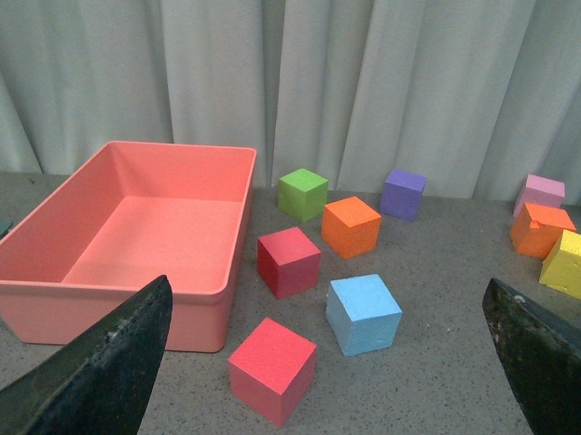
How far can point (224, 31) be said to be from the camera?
0.572 metres

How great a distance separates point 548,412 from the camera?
76 mm

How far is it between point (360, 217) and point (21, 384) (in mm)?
491

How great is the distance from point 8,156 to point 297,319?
2.092 feet

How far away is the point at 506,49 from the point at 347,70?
245 mm

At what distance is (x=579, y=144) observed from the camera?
67.6 cm

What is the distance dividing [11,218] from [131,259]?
0.804 ft

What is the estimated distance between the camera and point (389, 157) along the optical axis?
0.678 m

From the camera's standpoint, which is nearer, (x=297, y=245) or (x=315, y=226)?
(x=297, y=245)

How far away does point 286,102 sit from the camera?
0.620m

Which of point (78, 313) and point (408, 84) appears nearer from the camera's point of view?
point (78, 313)

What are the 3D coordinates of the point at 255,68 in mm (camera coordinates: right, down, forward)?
(-57, -241, 603)

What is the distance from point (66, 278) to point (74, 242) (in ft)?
0.168

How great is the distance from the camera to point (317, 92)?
24.41 inches

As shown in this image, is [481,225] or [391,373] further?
[481,225]

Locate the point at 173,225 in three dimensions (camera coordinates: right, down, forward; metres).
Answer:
(-0.184, 0.013, 0.588)

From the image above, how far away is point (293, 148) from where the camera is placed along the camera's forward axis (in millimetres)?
671

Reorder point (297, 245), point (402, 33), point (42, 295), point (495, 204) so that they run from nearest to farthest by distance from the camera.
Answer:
point (42, 295)
point (297, 245)
point (402, 33)
point (495, 204)

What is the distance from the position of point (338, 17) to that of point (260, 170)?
11.35 inches

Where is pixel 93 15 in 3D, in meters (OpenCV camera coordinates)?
(-0.295, -0.303, 0.556)

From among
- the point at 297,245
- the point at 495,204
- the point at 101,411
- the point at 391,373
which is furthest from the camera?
the point at 495,204

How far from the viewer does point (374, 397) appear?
0.369 meters

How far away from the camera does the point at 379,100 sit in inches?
24.29
